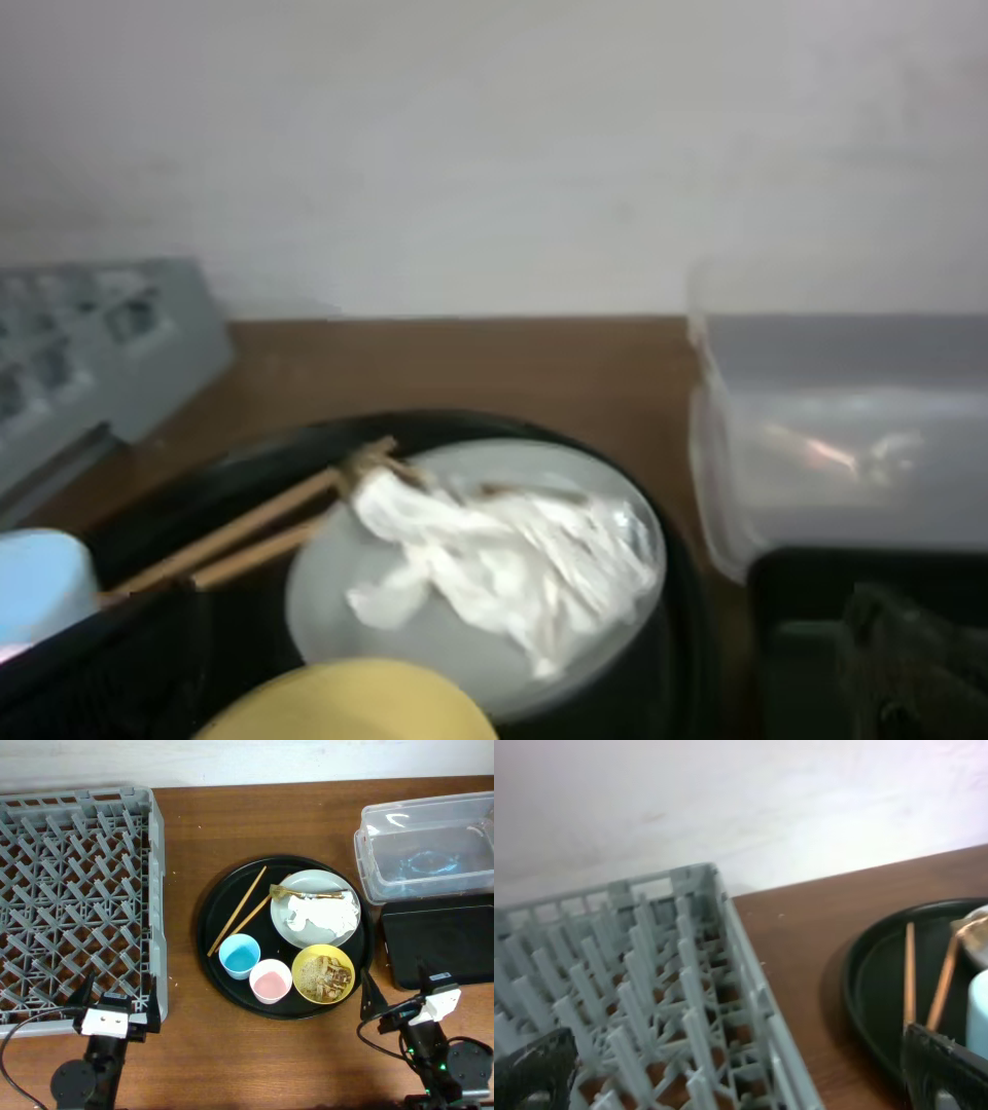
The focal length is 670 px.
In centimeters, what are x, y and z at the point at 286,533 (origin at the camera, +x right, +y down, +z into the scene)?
(-12.5, 9.9, 41.0)

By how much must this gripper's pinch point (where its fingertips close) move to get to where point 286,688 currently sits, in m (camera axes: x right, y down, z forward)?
(-0.080, 0.083, 0.154)

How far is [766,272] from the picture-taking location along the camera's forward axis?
57.5cm

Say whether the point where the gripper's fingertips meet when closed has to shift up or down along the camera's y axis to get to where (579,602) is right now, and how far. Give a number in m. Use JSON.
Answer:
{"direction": "down", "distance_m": 0.073}

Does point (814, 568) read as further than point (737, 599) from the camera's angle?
No

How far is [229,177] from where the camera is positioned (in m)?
0.673

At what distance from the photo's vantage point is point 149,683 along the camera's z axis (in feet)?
0.273

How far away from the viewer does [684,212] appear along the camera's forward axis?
1.868 ft

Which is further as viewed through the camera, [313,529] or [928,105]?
[928,105]

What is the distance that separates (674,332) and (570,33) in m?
0.259

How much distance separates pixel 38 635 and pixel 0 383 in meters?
0.265

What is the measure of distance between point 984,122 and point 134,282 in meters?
0.710

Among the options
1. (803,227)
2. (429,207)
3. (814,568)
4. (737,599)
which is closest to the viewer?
(814,568)

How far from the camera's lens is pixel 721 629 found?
30.2 cm

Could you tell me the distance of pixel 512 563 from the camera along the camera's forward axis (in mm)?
330

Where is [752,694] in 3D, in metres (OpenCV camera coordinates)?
(0.108, 0.135, 0.273)

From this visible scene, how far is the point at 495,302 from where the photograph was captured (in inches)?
26.03

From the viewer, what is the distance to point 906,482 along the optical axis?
0.365m

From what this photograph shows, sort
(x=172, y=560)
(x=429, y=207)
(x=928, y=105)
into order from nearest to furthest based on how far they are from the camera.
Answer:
(x=172, y=560)
(x=928, y=105)
(x=429, y=207)

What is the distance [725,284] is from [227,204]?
0.496 metres

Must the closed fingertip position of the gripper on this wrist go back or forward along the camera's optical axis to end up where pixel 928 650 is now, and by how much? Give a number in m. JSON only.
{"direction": "back", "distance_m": 0.022}

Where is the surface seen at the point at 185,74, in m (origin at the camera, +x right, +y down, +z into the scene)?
(-0.288, -0.277, 0.633)

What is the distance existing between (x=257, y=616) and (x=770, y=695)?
0.823 ft

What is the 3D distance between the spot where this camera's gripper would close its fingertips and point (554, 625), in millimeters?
229

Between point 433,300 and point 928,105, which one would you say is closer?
point 928,105

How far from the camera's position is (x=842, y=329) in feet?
1.436

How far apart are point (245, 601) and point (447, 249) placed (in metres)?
0.382
